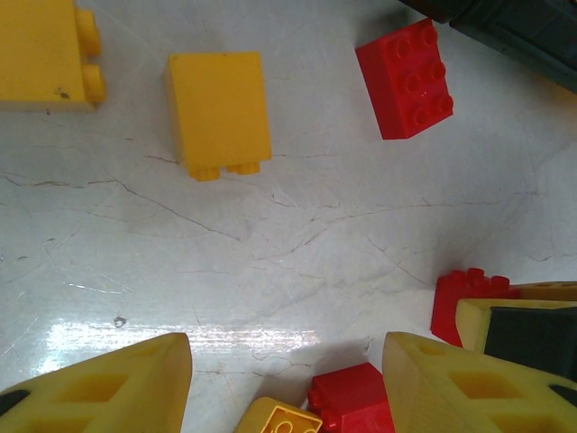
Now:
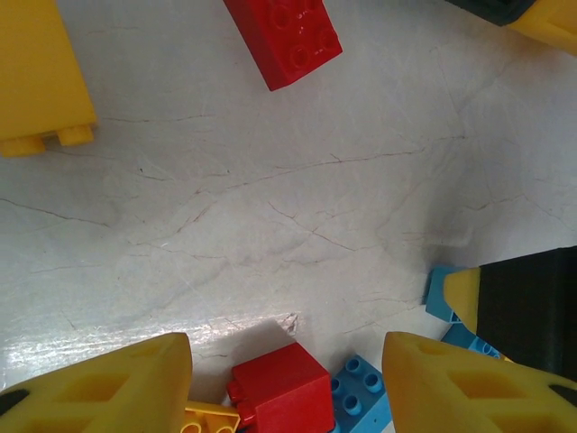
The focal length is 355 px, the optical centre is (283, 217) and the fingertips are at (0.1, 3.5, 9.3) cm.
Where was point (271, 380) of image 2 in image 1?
[352, 393]
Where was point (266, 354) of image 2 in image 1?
[342, 369]
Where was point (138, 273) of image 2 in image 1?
[255, 284]
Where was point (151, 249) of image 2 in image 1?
[268, 264]
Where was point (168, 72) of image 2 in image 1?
[307, 117]
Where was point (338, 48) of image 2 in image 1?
[450, 111]
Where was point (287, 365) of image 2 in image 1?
[361, 382]
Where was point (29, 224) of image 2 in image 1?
[183, 232]
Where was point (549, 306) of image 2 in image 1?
out of view
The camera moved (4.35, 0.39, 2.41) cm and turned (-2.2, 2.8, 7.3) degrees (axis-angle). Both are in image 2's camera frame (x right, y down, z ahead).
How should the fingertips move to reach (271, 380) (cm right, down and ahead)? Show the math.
Same point in image 1: (352, 393)
Lens distortion: small
Without the rotation = (352, 393) rotated by (2.2, -2.8, -7.3) degrees = (353, 366)
Shift in x = 353 - 271 = 82 px
Pixels from centre = 353 - 283 = 70 px
Depth = (focal length × move right - pixels from centre × move ahead) / shift = (355 × 4.35 - 70 × 2.41) / 82 = (1544.25 - 168.7) / 82 = 1375.55 / 82 = 16.8 cm
Right of the camera = (x - centre x) × depth / focal length = (271 - 283) × 16.8 / 355 = -0.6 cm
Down from the camera = (y - centre y) × depth / focal length = (380 - 217) × 16.8 / 355 = 7.7 cm
From the fingertips = (right, down, depth) - fingertips = (-0.6, 7.7, 16.8) - (0.1, 3.5, 9.3) = (-0.7, 4.2, 7.5) cm
Between the fingers? no
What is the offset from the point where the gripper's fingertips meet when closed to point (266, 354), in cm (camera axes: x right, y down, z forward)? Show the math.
Same point in image 1: (342, 369)
Lens distortion: small
Without the rotation = (342, 369) rotated by (2.2, -2.8, -7.3) degrees = (341, 345)
Shift in x = 341 - 266 = 75 px
Pixels from centre = 341 - 283 = 58 px
Depth = (focal length × move right - pixels from centre × move ahead) / shift = (355 × 4.35 - 58 × 2.41) / 75 = (1544.25 - 139.78) / 75 = 1404.47 / 75 = 18.7 cm
Right of the camera = (x - centre x) × depth / focal length = (266 - 283) × 18.7 / 355 = -0.9 cm
Down from the camera = (y - centre y) × depth / focal length = (354 - 217) × 18.7 / 355 = 7.2 cm
From the fingertips = (right, down, depth) - fingertips = (-0.9, 7.2, 18.7) - (0.1, 3.5, 9.3) = (-1.0, 3.7, 9.4) cm
Between the fingers? no
